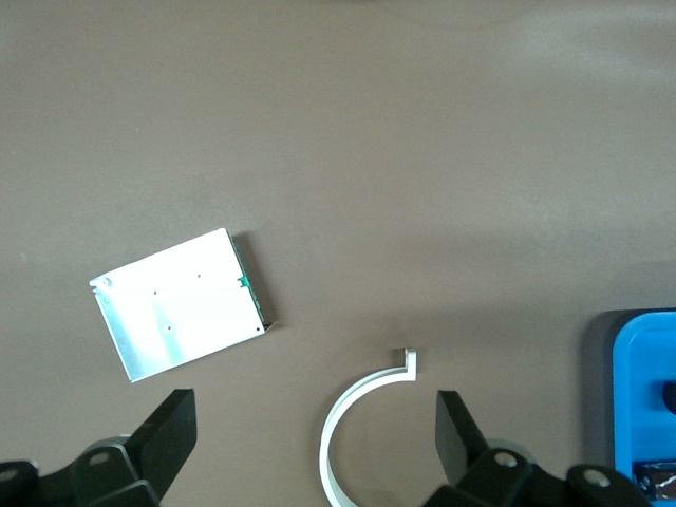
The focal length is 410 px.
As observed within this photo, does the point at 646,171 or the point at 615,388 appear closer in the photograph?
the point at 615,388

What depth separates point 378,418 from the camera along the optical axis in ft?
1.30

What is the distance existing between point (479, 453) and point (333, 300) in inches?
11.23

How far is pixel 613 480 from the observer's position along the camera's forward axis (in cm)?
9.3

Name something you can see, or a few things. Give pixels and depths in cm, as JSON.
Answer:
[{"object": "blue tray", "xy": [644, 407], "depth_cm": 39.1}]

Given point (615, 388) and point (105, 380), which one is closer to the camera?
point (615, 388)

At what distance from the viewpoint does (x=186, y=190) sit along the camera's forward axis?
1.286ft

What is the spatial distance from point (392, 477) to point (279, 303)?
204mm

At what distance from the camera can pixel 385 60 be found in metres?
0.39

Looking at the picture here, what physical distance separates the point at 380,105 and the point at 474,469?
0.35 meters

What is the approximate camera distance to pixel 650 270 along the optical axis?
1.275 feet

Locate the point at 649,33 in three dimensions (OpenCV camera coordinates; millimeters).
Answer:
(288, -211, 382)

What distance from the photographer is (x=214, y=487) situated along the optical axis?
40.2cm

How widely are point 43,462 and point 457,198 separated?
482 mm

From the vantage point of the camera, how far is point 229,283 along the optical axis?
35.5 cm

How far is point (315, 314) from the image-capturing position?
1.295 feet

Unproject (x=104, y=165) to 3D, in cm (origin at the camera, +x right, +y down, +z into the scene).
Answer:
(-22.9, -8.9, 39.2)
